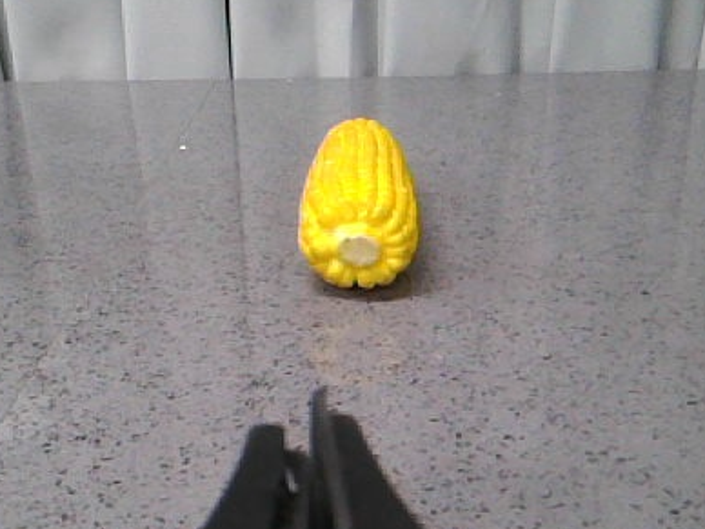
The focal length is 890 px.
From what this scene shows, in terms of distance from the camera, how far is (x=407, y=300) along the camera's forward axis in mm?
374

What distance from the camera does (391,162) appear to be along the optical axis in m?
0.42

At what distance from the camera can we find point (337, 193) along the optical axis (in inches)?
14.66

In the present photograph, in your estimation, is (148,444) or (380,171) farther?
(380,171)

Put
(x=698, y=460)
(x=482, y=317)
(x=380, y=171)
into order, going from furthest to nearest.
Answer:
(x=380, y=171)
(x=482, y=317)
(x=698, y=460)

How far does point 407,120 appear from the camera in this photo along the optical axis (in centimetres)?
62.8

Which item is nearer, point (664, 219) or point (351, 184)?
point (351, 184)

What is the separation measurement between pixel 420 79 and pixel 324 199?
1.307 feet

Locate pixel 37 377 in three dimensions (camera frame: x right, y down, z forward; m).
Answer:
(-0.114, 0.041, 0.319)

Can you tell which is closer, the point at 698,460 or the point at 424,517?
the point at 424,517

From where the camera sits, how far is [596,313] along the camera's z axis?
0.36 metres

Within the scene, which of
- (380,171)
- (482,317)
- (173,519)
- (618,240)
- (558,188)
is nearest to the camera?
(173,519)

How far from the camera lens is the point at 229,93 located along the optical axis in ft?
2.32

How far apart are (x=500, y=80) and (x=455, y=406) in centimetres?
47.8

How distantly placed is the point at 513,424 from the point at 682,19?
55.6 cm

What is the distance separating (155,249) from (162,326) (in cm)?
8.0

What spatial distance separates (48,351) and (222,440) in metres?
0.09

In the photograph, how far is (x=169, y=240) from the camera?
17.08 inches

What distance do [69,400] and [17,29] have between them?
20.86 inches

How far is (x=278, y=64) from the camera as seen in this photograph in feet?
2.48

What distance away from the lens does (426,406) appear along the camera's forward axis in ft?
1.00

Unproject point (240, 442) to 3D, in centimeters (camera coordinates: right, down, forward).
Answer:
(-3.6, 5.7, 28.4)

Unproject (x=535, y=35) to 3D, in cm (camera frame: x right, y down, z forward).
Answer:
(14.9, -18.8, 74.7)
